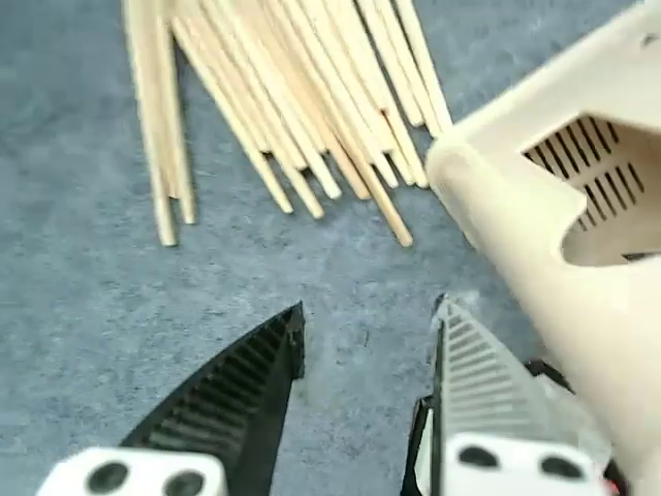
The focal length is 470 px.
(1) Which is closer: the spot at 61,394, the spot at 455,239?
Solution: In this photo, of the spot at 61,394 and the spot at 455,239, the one closer to the camera is the spot at 455,239.
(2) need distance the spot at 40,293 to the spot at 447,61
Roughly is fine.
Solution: Between the spot at 40,293 and the spot at 447,61, the distance is 22 cm.
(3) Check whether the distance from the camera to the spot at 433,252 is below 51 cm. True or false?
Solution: True
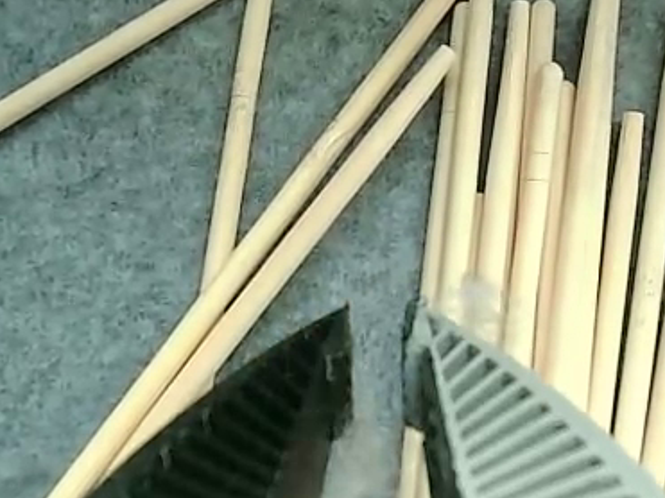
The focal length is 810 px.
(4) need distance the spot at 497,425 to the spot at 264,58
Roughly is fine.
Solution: Between the spot at 497,425 and the spot at 264,58, the distance is 10 cm.
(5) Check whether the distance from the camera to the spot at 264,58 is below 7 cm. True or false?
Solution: False
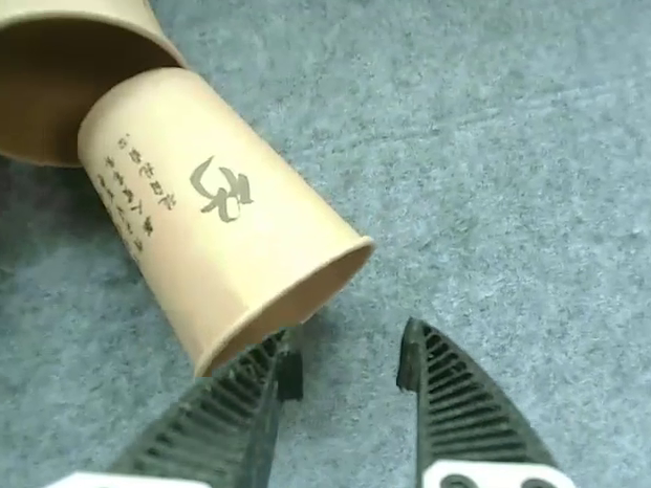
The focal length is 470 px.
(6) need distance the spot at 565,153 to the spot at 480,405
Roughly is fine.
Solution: Between the spot at 565,153 and the spot at 480,405, the distance is 19 cm.
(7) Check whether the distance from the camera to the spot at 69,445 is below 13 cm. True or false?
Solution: False
